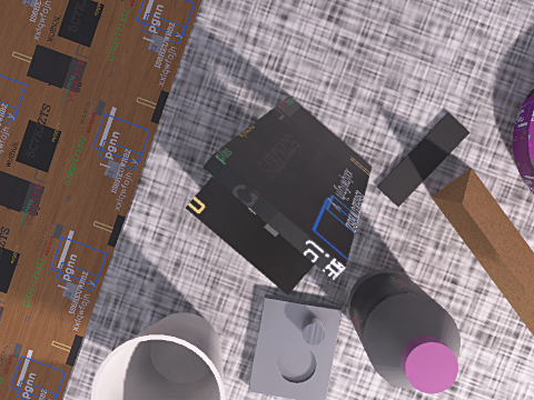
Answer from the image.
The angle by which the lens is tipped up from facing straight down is 4 deg.
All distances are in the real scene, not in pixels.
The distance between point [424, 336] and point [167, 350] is 22.3 centimetres.
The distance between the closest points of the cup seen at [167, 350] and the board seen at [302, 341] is 2.6 centimetres.
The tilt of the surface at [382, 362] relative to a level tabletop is 59 deg.
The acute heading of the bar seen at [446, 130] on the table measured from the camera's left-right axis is 47 deg.
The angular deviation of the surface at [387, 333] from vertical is 31 deg.
